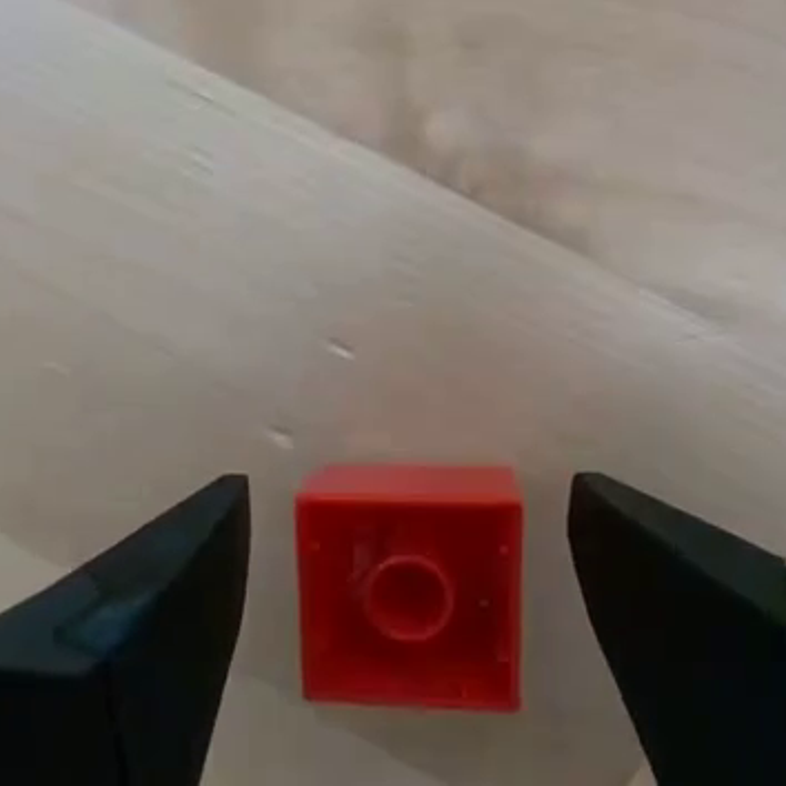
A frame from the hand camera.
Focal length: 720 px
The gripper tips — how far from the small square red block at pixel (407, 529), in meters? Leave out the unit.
0.009
